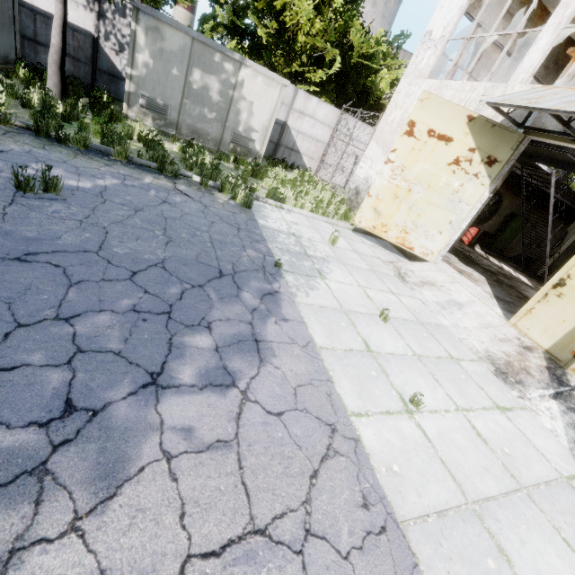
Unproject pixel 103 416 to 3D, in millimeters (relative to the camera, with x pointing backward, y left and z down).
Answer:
(-2227, 1423, 998)

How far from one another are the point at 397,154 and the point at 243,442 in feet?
27.7

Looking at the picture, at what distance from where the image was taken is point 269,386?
309 centimetres

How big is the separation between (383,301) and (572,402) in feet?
12.1

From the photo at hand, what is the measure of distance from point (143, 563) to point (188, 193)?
657 cm

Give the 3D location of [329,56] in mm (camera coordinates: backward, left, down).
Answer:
(-14648, -2129, -11787)

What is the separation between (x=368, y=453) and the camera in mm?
2891

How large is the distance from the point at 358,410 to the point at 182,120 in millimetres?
12124

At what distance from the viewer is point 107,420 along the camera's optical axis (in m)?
2.21

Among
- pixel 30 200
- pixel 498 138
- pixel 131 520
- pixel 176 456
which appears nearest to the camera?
pixel 131 520

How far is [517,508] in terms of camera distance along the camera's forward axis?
10.00ft

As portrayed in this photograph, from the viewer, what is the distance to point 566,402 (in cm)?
514

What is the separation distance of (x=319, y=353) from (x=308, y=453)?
141cm

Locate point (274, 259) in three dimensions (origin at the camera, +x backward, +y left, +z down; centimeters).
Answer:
(-577, 26, -57)

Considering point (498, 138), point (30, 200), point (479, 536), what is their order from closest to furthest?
point (479, 536), point (30, 200), point (498, 138)

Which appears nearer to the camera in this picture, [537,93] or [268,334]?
[268,334]

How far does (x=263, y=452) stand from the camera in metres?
2.48

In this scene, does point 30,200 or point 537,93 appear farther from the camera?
point 537,93

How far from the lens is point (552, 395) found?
520 centimetres

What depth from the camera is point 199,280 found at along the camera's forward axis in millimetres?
4172

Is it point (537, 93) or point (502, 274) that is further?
point (502, 274)

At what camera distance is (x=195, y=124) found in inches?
446

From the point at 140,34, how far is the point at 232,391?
1221 cm
